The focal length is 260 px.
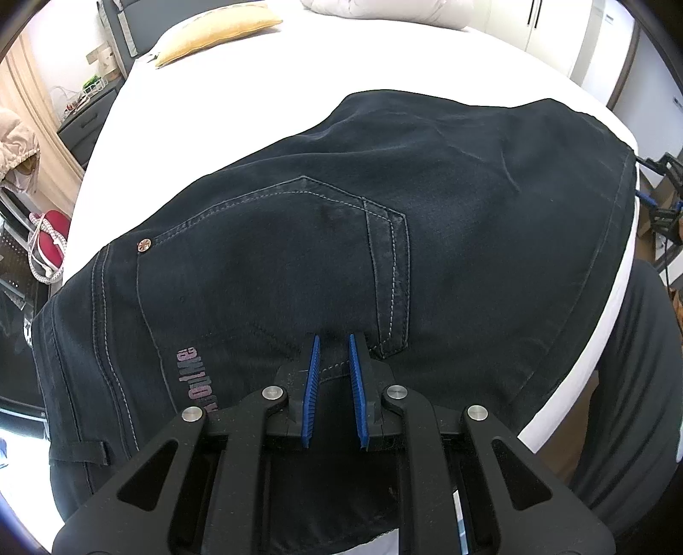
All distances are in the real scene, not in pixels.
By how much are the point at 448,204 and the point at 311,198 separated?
0.08 meters

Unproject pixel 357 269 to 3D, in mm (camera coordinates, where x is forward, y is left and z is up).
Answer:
(130, -11, 5)

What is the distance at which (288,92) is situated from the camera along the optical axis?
271 mm

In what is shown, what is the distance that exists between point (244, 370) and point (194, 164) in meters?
0.20

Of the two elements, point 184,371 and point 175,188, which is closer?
point 184,371

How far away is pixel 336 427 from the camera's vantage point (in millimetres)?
109

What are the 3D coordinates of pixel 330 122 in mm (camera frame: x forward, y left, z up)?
(180, 4, 121)

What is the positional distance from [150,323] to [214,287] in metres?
0.04

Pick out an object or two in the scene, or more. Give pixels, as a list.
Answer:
- bed (265, 106)

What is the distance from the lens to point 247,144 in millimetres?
218

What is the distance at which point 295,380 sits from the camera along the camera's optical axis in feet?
0.29

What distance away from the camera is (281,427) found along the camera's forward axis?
0.07m

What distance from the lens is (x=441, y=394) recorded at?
11.7 centimetres

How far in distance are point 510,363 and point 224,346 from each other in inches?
6.02

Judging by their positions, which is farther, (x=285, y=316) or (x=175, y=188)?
(x=175, y=188)

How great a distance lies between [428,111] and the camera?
0.599 feet

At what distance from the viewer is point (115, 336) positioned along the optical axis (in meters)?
0.10
